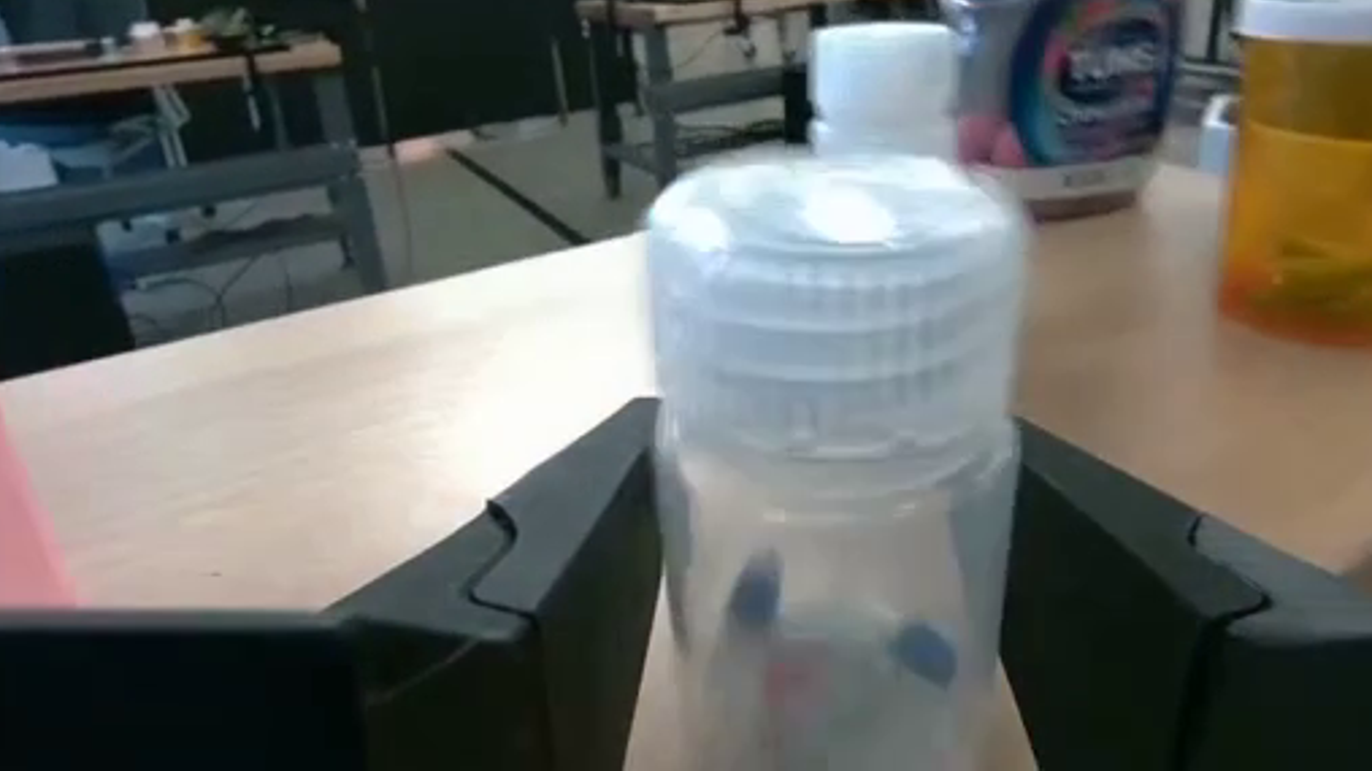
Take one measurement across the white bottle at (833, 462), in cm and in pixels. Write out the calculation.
Physical size ≈ 3.5 cm
Opposite edges: (656, 462), (1016, 462)
Size in pixels = 1016 - 656 = 360 px
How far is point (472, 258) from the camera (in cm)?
313.2
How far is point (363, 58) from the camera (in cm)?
419.1
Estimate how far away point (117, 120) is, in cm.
255.1
